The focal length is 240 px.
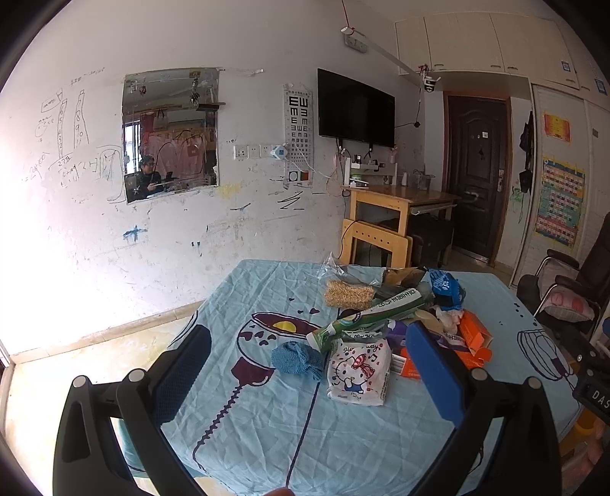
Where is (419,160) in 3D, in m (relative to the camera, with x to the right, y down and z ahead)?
(1.390, -1.223, 2.451)

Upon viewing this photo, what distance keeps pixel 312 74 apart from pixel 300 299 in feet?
5.689

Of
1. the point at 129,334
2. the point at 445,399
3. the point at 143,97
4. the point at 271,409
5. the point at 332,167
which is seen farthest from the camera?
the point at 332,167

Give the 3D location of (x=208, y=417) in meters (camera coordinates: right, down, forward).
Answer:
(-0.089, 0.143, 0.164)

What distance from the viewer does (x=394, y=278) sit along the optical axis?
1.044 ft

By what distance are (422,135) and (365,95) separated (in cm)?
119.1

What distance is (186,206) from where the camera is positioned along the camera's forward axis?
1.228m

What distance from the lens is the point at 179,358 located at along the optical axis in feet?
0.245

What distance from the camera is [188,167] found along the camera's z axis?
1.153 metres

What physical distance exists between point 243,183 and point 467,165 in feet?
8.263

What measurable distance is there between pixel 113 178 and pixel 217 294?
3.832 feet

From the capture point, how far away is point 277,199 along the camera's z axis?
157.3 cm

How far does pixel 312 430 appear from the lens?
16.2cm

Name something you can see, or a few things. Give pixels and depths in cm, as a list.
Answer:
- white cartoon-printed packet [358, 371]: 20.1 cm
- blue bag [444, 286]: 25.3 cm
- long green wrapper [370, 315]: 25.0 cm
- crumpled blue cloth [295, 356]: 21.1 cm
- worktop [267, 439]: 15.2 cm

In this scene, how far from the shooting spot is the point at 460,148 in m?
2.137

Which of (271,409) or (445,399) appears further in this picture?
(271,409)

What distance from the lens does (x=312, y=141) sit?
61.23 inches

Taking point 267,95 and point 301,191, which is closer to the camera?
point 267,95
